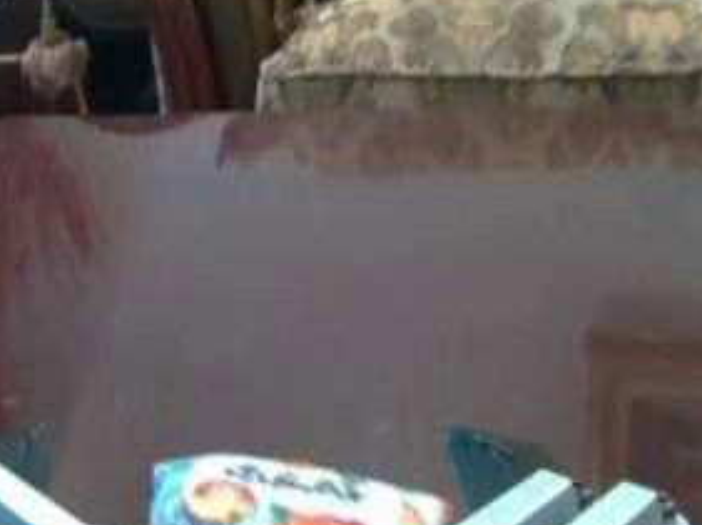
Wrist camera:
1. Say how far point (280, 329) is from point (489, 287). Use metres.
0.092 m.
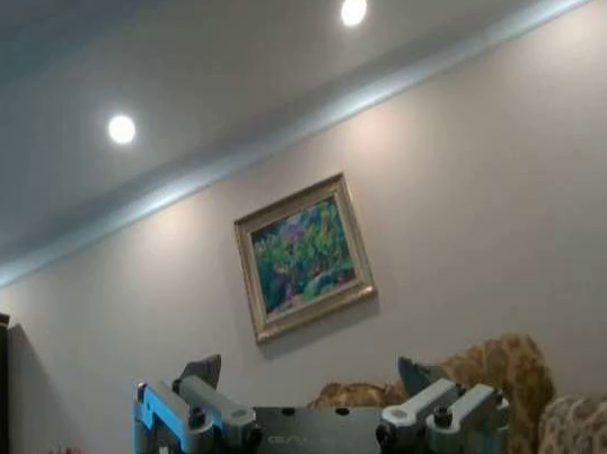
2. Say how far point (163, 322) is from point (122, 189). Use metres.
0.827 m.
